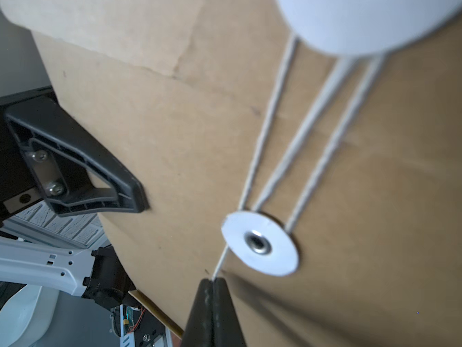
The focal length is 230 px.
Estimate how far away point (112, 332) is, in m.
0.500
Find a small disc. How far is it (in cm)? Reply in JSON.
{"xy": [258, 240], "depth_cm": 7.0}
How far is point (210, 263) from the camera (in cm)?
10.2
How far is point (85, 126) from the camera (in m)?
0.102
